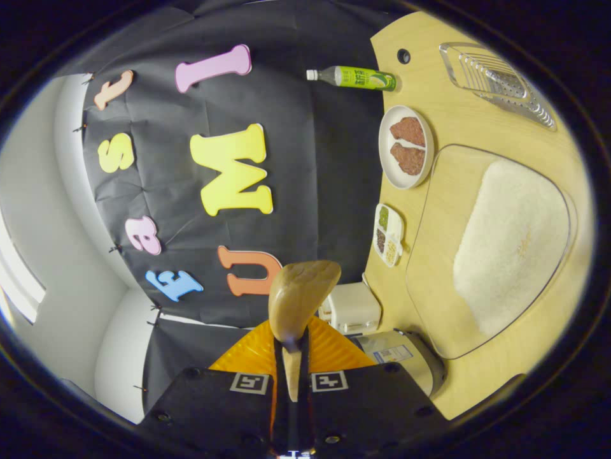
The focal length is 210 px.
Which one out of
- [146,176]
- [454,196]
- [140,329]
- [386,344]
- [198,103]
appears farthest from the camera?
[140,329]

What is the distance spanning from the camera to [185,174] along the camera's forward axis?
66.8 cm

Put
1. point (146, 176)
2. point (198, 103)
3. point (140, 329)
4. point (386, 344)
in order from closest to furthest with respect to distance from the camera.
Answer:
point (386, 344) < point (198, 103) < point (146, 176) < point (140, 329)

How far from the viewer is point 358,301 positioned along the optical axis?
0.598m

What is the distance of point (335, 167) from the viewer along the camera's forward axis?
2.123 feet

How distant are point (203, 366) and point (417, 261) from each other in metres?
1.178

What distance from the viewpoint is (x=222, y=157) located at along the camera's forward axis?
0.634 m

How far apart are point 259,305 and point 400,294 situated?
2.304 ft

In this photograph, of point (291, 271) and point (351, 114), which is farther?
point (351, 114)

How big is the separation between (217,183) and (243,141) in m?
0.203

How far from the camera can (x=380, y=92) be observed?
498mm

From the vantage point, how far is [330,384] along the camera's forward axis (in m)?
0.052

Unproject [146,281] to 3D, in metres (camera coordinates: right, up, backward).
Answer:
(-0.922, -0.343, -0.895)

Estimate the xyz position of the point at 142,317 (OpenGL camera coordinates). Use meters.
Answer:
(-1.176, -0.735, -1.006)

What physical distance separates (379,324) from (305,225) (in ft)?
1.584

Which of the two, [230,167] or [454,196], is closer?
[454,196]

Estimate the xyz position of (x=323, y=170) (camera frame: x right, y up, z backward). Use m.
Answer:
(0.061, 0.220, -0.653)

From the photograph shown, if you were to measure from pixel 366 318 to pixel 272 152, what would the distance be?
0.664 m

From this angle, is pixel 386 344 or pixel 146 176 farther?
pixel 146 176

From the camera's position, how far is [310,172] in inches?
25.89

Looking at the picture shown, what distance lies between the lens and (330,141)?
0.600 metres

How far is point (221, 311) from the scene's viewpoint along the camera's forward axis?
964 mm

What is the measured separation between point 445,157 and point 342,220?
49.5cm
